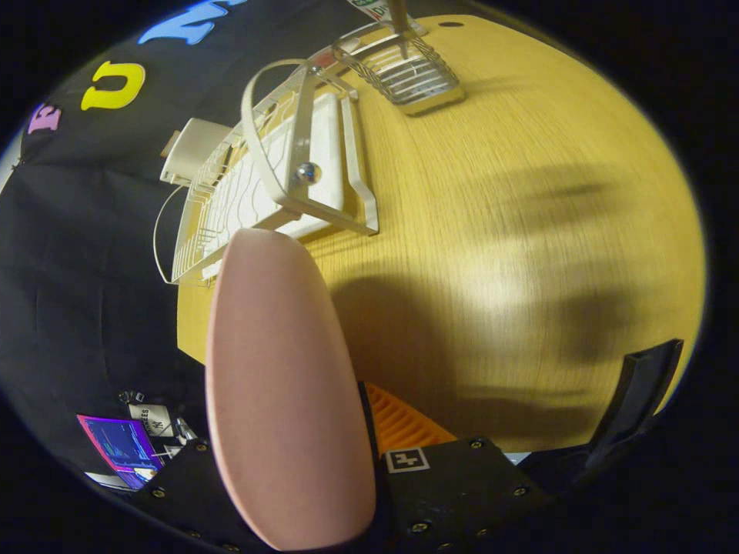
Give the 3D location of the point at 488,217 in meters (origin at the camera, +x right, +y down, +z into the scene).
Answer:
(0.073, -0.042, 0.139)

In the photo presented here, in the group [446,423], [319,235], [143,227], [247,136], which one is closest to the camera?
[247,136]

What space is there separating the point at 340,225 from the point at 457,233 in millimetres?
78

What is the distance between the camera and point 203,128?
0.45 m

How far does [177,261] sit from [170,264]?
74.3cm

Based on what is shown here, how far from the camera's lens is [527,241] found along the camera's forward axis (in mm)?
124

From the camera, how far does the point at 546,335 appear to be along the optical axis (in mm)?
110

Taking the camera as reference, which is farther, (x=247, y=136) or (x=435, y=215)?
(x=435, y=215)

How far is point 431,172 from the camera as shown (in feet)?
0.55

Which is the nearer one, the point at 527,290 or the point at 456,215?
the point at 527,290

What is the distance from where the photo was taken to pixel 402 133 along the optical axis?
18.8cm

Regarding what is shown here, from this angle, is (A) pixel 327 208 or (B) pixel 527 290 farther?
(A) pixel 327 208

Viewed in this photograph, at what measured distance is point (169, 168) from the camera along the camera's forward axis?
1.315 feet

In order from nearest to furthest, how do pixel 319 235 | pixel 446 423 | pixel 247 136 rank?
pixel 247 136 → pixel 446 423 → pixel 319 235

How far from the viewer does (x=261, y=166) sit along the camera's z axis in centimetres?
11.3

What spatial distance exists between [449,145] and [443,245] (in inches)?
3.59

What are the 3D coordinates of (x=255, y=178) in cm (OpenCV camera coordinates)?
(-17.6, -18.2, 34.3)

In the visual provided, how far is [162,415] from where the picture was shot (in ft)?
2.21

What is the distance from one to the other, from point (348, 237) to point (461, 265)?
99mm

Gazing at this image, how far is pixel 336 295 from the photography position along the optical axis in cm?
20.7

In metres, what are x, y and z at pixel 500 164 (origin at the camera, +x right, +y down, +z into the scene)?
(0.088, -0.084, 0.133)

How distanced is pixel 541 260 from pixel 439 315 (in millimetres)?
74
